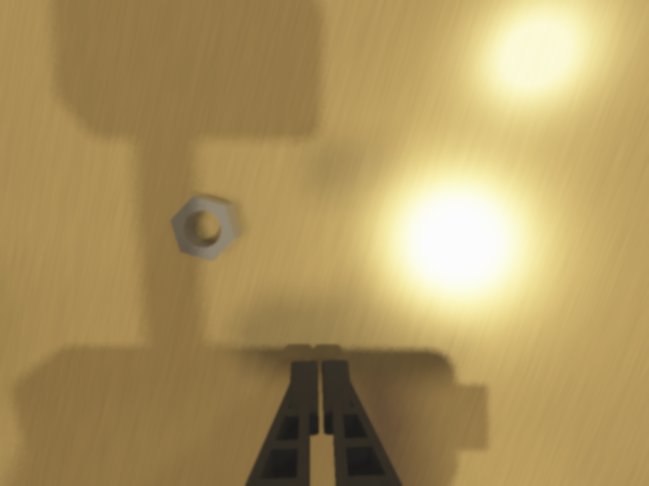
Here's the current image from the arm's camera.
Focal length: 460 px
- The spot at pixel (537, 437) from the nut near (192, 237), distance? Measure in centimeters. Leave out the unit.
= 11.8
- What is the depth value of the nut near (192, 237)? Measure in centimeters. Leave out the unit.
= 13.1
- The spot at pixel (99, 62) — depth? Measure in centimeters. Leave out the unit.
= 13.0
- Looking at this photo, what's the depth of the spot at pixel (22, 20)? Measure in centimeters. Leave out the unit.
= 13.0
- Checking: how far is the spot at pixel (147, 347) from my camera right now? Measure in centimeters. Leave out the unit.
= 14.2
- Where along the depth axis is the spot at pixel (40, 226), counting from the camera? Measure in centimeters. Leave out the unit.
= 13.8
